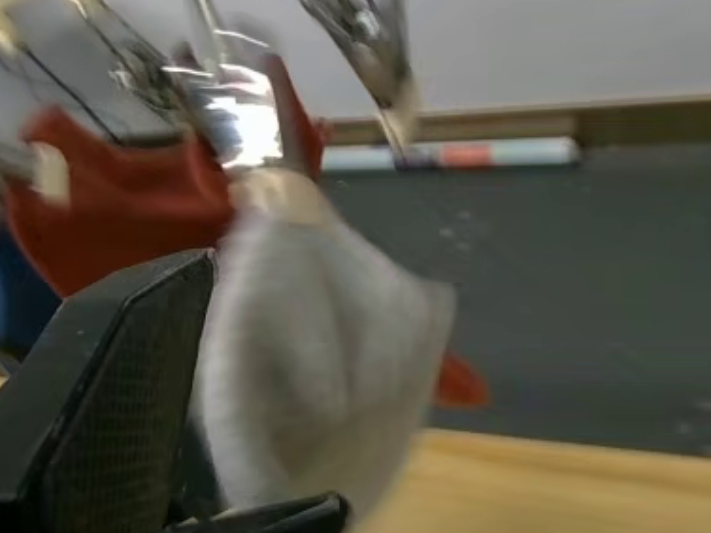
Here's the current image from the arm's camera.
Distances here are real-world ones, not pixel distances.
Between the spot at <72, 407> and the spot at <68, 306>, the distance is 20 mm.
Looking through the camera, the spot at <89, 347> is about 72 mm away.
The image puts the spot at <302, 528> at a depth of 138 mm.
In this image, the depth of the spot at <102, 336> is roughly 74 mm.
